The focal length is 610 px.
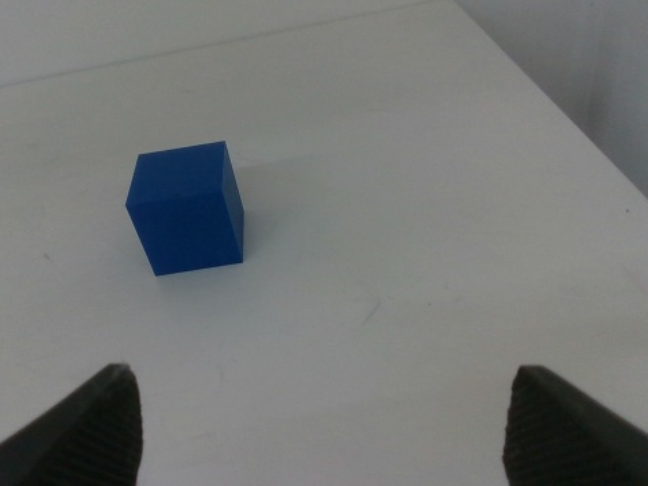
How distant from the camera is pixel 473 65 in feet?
1.63

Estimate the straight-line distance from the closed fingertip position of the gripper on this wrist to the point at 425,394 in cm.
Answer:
15.1

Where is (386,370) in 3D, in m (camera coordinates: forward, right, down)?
(0.272, 0.028, 0.056)

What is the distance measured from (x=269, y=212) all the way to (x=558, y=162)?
177 mm

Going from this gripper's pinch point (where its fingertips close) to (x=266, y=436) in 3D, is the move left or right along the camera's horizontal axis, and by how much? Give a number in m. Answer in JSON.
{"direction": "left", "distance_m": 0.023}

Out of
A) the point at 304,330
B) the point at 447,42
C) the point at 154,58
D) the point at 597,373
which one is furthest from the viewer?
the point at 154,58

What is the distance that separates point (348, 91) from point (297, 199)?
146mm

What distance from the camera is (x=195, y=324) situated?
0.31 m

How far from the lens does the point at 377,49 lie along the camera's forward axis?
547 mm

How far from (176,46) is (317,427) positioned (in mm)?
464

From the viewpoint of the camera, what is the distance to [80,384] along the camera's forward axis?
28.6 centimetres

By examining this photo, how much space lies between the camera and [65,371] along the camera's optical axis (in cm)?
29.2

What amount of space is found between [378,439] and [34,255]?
0.24 metres

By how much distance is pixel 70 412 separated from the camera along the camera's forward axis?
90 mm

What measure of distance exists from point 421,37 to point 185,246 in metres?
0.34

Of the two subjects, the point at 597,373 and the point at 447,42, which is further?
the point at 447,42

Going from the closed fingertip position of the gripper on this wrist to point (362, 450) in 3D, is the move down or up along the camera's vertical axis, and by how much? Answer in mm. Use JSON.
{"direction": "down", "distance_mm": 49}

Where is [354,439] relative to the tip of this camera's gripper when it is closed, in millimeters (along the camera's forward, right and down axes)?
(129, 13, 47)

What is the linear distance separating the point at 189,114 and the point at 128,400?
1.373 ft

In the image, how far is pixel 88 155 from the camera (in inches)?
18.16

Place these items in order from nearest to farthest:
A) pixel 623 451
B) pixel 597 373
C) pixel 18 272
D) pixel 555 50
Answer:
pixel 623 451
pixel 597 373
pixel 18 272
pixel 555 50

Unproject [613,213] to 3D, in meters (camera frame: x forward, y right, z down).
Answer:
(0.337, 0.153, -0.015)

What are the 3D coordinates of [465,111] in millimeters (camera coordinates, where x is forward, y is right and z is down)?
(442, 100, -93)

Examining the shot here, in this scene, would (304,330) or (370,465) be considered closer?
(370,465)

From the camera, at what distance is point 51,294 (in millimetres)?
337

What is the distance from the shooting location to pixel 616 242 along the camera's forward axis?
0.32m

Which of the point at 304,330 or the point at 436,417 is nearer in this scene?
the point at 436,417
